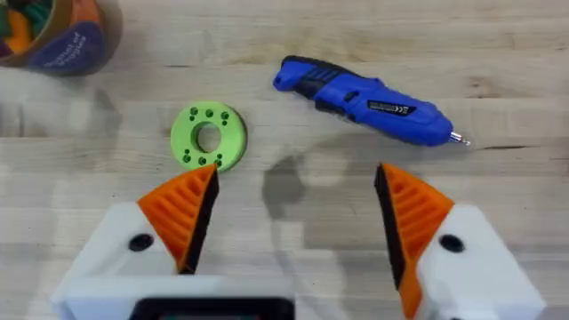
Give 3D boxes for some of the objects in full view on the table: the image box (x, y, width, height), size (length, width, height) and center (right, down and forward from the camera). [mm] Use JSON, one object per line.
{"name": "blue electric screwdriver", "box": [273, 56, 196, 90], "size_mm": [213, 50, 46], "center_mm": [95, -63, 367]}
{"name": "green plastic ring", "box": [171, 101, 75, 71], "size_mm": [89, 79, 21], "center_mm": [-89, -28, 397]}

